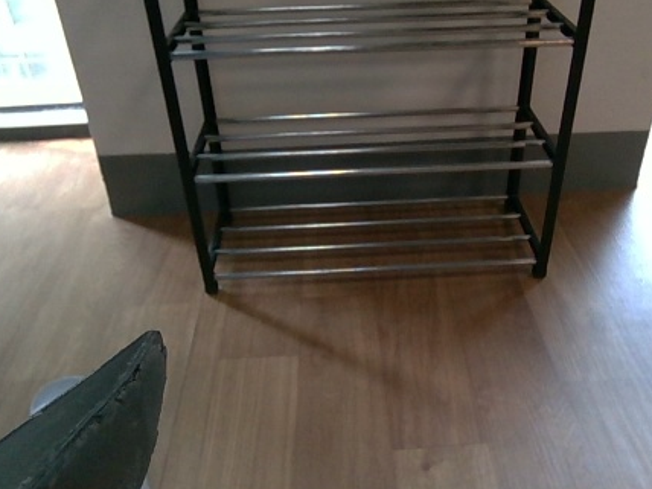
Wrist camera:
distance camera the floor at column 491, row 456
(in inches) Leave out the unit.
26.1

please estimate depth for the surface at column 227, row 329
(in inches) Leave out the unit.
33.3

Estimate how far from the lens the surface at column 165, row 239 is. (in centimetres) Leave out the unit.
104.0

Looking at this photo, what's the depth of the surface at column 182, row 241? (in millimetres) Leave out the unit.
1037

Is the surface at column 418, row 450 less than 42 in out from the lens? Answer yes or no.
Yes

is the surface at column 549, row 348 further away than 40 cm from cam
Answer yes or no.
Yes

